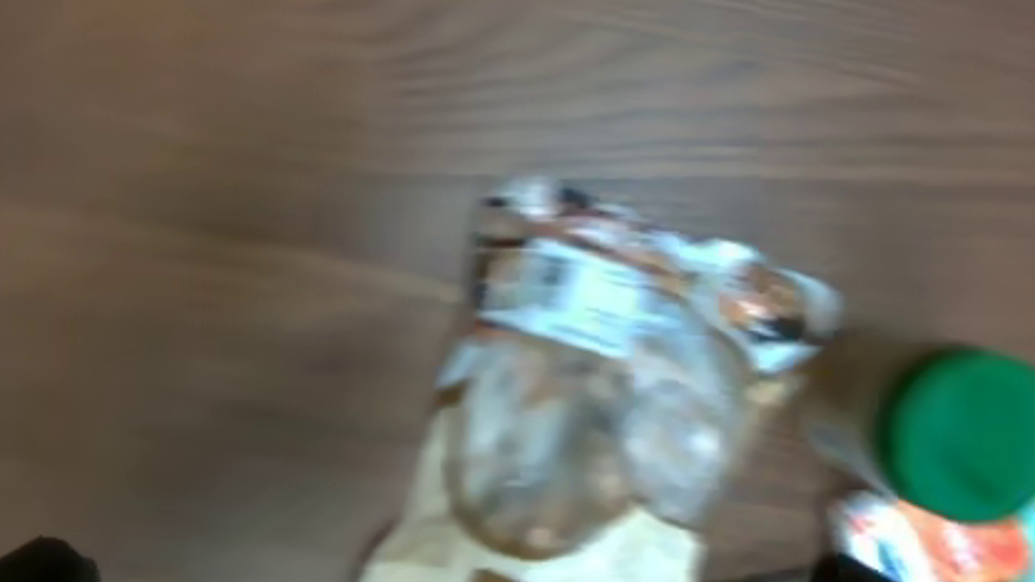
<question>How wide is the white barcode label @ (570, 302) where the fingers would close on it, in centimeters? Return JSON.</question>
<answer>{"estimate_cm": 3.9}</answer>
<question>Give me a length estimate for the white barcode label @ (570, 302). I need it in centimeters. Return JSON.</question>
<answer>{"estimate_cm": 5.6}</answer>
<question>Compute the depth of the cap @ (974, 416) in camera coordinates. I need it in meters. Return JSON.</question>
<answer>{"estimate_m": 0.295}</answer>
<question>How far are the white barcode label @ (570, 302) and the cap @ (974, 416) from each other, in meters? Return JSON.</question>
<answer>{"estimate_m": 0.155}</answer>
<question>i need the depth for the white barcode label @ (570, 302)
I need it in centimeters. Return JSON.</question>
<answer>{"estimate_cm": 34.1}</answer>
